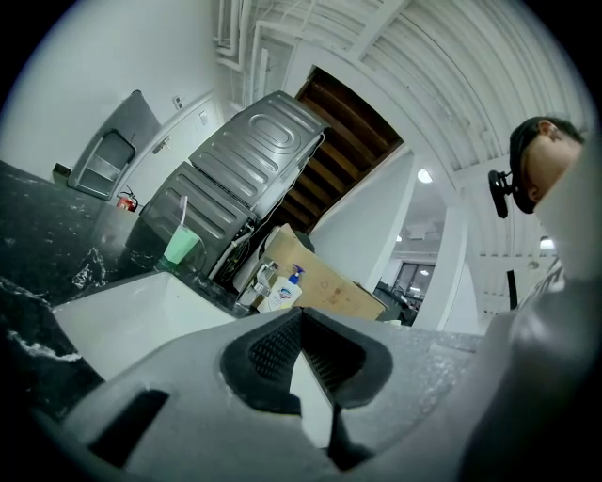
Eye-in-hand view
### Who is nearer to the camera, pixel (337, 139) or pixel (414, 218)?
pixel (337, 139)

### What's the range from the camera to pixel (207, 289) (centimetres)? Roughly is fine. Say it as you would aloud.
thirty-four centimetres

### Nearer to camera: pixel (405, 185), or pixel (335, 160)?
pixel (405, 185)

### Can you measure pixel (335, 160) to pixel (337, 139) (centimetres)? Roughly is fine. Say it as you would aloud.
twenty-six centimetres

### Please identify which of pixel (219, 288) and pixel (347, 337) is nearest the camera.
pixel (347, 337)

### Report the point-to-point distance between pixel (207, 289) and pixel (405, 185). Answer in centimetres. Roughly is fine. Say it as you would aloud.
one hundred fifty-two centimetres

### Taking depth into account, what's the distance between pixel (347, 337) and pixel (414, 218) (centimetres)? Roughly is fine. Say it as you would aloud.
three hundred seventy-six centimetres

